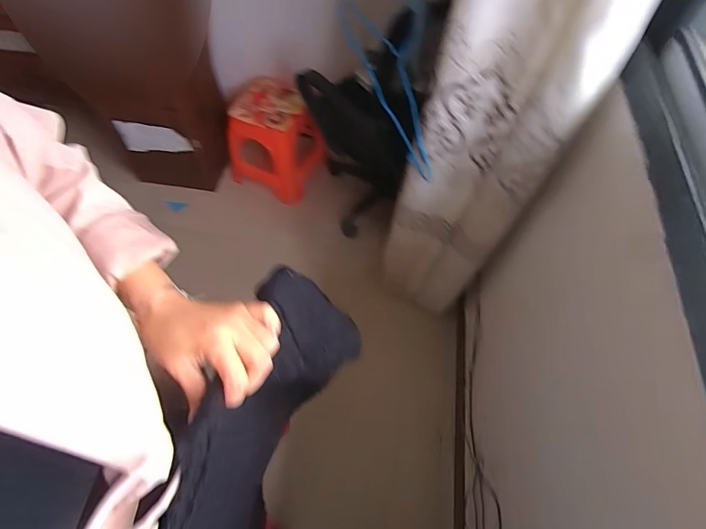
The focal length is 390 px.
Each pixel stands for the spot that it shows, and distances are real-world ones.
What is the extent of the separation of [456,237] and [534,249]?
0.191m

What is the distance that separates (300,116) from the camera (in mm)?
1459

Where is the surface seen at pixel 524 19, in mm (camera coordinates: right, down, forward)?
(249, -356, 574)

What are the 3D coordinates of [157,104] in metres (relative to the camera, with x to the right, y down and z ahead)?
(-0.661, -0.541, 1.336)

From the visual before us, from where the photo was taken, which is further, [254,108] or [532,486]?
[254,108]

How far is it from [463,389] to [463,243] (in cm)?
46.0

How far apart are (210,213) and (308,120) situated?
565mm

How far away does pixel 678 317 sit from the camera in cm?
80.7

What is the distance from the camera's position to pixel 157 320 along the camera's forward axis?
31.8cm

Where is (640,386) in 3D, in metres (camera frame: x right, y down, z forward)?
(0.616, 0.260, 0.845)

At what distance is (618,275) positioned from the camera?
0.867 meters

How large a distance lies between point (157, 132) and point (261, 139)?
358mm

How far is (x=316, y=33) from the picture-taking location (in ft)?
4.219

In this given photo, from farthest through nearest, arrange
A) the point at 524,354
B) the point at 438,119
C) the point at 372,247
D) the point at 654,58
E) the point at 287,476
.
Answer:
the point at 372,247 → the point at 287,476 → the point at 524,354 → the point at 438,119 → the point at 654,58

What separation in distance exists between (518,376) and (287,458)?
891mm

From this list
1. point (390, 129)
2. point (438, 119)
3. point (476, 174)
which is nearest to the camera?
point (438, 119)

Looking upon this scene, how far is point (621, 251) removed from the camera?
2.787 feet

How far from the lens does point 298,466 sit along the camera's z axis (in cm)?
140.6

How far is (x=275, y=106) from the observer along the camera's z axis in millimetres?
1433

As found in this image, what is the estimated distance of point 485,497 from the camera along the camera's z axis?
0.933m

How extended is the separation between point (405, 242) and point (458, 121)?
1.452 feet

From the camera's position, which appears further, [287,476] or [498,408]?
[287,476]

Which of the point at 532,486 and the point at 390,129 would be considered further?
the point at 390,129
